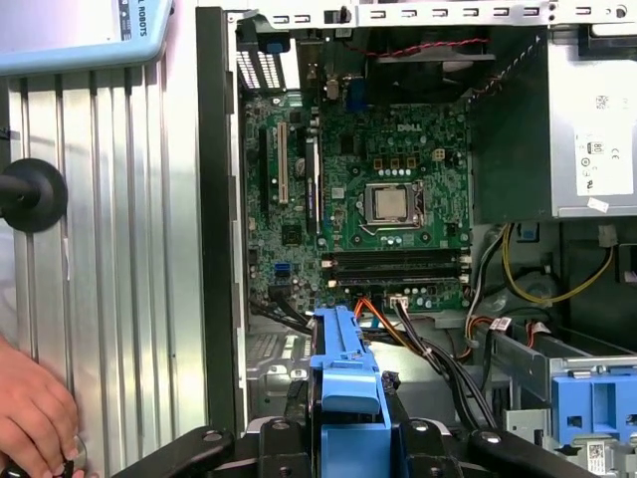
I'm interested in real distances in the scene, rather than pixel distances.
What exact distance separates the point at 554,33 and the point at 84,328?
0.536 metres

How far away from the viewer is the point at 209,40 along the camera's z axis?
0.275 m

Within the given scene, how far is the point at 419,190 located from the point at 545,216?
0.485 ft

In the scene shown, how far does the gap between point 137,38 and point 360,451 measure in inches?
17.58

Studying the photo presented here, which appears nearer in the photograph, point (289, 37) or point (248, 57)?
point (289, 37)

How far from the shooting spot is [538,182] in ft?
1.009

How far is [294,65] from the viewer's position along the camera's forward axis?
364 mm

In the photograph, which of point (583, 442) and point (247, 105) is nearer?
point (583, 442)

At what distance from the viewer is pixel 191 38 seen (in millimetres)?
441

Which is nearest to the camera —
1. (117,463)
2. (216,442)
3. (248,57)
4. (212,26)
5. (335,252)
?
(216,442)

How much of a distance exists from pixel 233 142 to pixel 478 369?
0.314 meters

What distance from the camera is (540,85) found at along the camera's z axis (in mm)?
301

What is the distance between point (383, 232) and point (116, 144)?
1.041 feet

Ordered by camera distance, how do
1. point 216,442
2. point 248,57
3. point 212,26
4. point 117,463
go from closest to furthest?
point 216,442 → point 212,26 → point 248,57 → point 117,463

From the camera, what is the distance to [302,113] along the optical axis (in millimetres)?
428

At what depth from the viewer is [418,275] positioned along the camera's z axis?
0.425 metres

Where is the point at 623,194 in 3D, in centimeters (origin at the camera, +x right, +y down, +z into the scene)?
(22.8, -3.6, 29.1)

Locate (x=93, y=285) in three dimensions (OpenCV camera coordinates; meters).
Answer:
(-0.258, 0.048, 0.446)

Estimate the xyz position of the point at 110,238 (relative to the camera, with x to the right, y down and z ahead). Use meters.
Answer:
(-0.237, -0.006, 0.446)

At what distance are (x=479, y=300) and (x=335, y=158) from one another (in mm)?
218

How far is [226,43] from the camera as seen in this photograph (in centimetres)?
27.9

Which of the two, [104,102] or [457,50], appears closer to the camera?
[457,50]

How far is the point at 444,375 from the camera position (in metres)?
0.371
